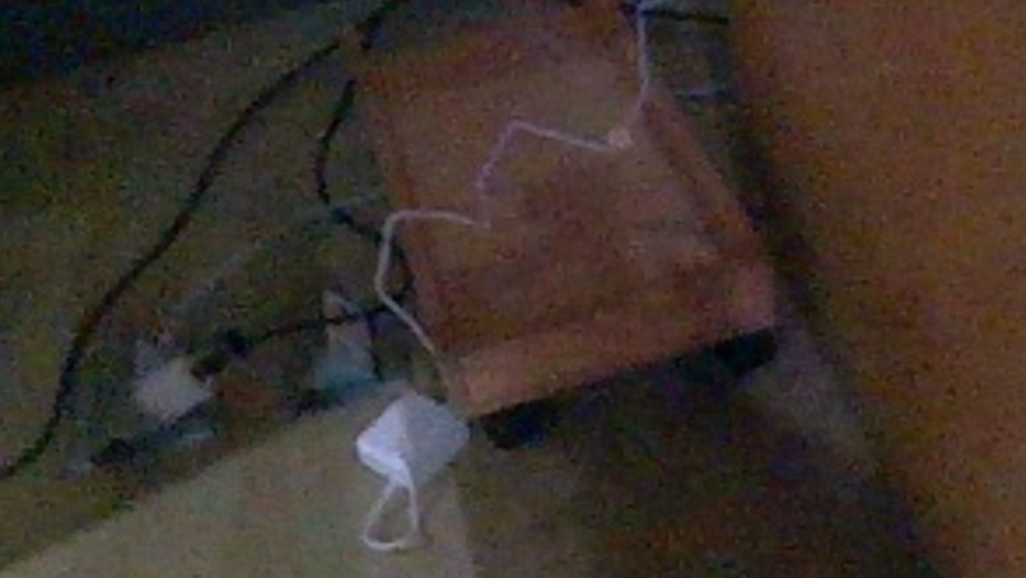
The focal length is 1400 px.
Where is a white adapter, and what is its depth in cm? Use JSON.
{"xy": [418, 436], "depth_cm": 100.7}
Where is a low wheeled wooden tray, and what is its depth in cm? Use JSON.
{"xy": [621, 260], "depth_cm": 97.0}
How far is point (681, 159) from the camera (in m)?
1.03
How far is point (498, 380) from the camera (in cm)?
94.6
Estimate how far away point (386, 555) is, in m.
0.97
